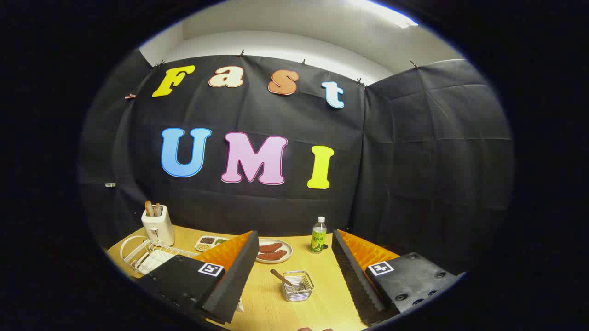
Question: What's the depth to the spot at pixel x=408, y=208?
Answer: 69.9 cm from the camera.

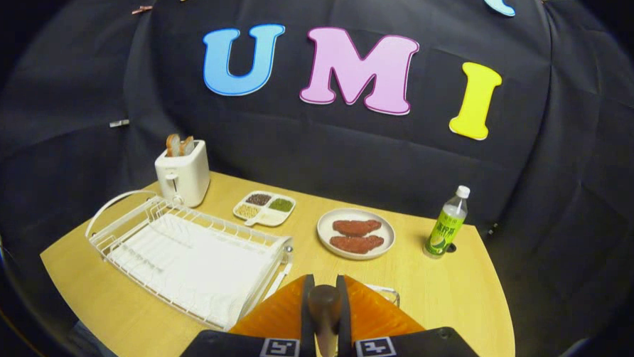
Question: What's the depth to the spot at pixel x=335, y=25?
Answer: 57.9 cm from the camera.

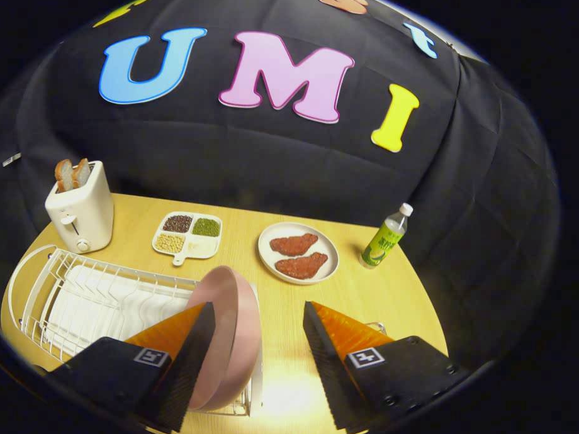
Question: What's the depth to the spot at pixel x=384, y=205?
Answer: 84.4 cm from the camera.

